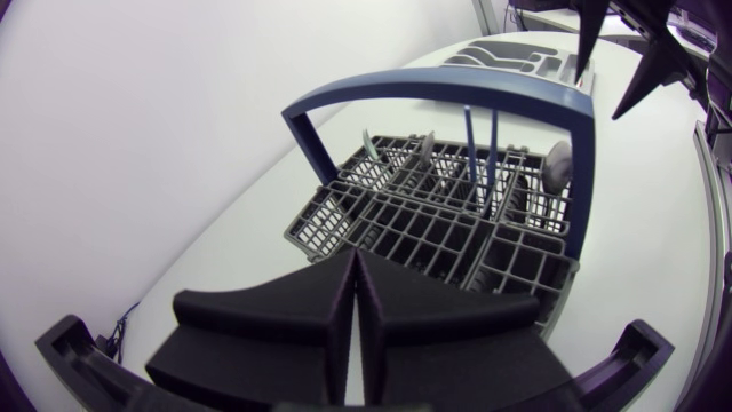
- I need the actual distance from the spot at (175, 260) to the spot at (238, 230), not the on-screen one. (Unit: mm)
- It comes to 261 mm.
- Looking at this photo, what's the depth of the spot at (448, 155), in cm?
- 21.3 cm from the camera.
